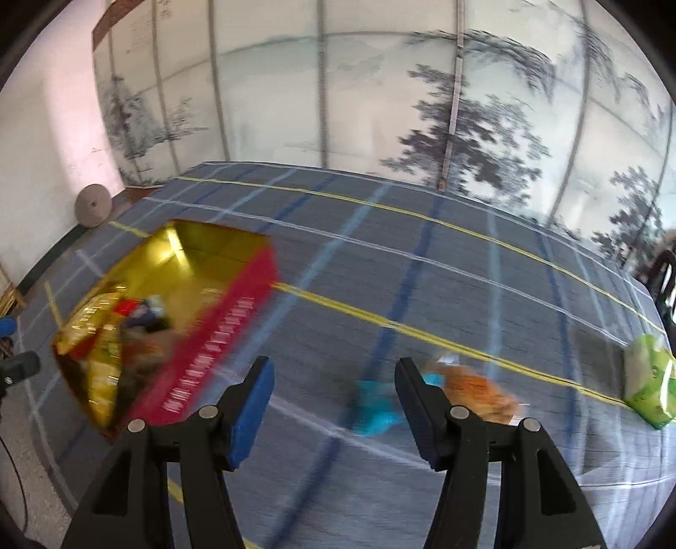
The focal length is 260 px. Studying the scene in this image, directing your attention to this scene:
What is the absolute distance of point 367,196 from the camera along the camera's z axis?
0.41 m

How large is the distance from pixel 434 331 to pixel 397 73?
0.84 meters

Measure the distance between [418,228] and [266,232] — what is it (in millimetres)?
209

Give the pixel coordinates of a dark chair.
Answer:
(663, 278)

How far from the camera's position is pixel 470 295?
0.826ft

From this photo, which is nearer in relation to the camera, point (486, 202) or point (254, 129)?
point (486, 202)

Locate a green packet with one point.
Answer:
(650, 379)

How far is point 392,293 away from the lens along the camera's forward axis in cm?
25.5

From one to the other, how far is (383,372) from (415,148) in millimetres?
839

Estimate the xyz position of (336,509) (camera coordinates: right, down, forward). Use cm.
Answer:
(0.2, 13.8, 12.2)

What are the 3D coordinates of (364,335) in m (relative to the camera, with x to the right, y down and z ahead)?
(0.027, 0.037, 0.220)

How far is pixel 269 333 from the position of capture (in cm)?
22.1

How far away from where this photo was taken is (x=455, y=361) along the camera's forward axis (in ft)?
0.65

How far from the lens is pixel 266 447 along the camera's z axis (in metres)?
0.15

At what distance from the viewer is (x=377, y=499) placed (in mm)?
127

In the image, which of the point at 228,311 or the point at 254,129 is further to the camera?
the point at 254,129

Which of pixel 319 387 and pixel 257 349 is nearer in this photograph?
pixel 319 387

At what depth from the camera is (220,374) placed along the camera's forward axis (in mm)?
191

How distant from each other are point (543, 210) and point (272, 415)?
1.10m
